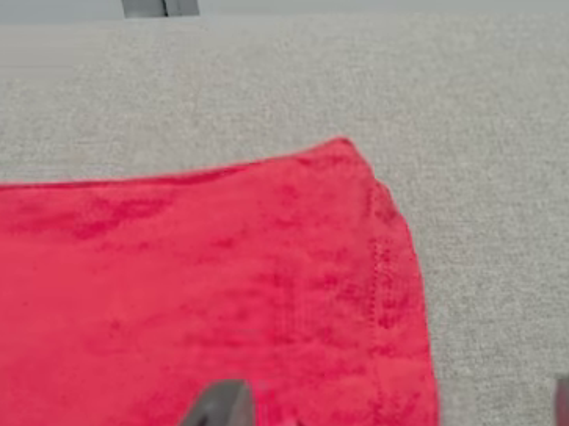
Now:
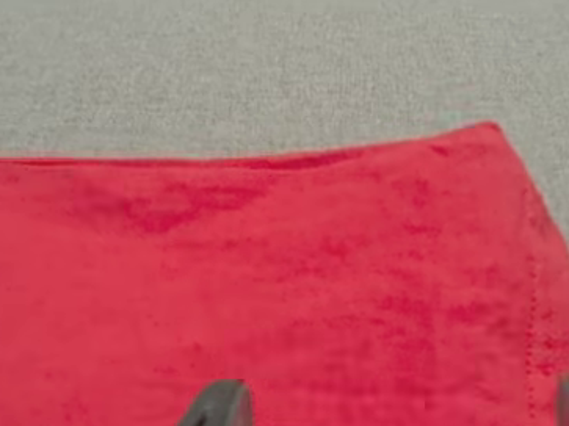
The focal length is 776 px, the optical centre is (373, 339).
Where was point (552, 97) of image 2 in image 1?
[419, 116]
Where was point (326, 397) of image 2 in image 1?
[213, 351]
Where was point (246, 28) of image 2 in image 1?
[166, 72]
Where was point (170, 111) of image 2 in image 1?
[99, 144]
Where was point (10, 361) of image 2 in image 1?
out of view
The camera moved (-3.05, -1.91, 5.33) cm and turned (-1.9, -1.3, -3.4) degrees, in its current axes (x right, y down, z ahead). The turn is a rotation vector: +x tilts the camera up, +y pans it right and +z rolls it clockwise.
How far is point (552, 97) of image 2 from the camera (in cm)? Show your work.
Same point in image 1: (419, 116)
Lens distortion: small
Corrected for the turn = (419, 116) rotated by (1.9, 1.3, 3.4) degrees = (451, 91)
Parallax in x = 451 - 552 = -101 px
Pixels from centre = 451 - 373 = 78 px
Depth = (focal length * move right - pixels from centre * move ahead) / parallax = (776 * (-3.05) - 78 * 5.33) / (-101) = (-2366.8 - 415.74) / (-101) = -2782.54 / (-101) = 27.5 cm
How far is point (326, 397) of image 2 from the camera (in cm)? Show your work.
Same point in image 1: (213, 351)
Lens distortion: small
Corrected for the turn = (213, 351) rotated by (1.9, 1.3, 3.4) degrees = (232, 316)
Parallax in x = 232 - 326 = -94 px
Pixels from centre = 232 - 373 = -141 px
Depth = (focal length * move right - pixels from centre * move ahead) / parallax = (776 * (-3.05) - (-141) * 5.33) / (-94) = (-2366.8 - (-751.53)) / (-94) = -1615.27 / (-94) = 17.2 cm
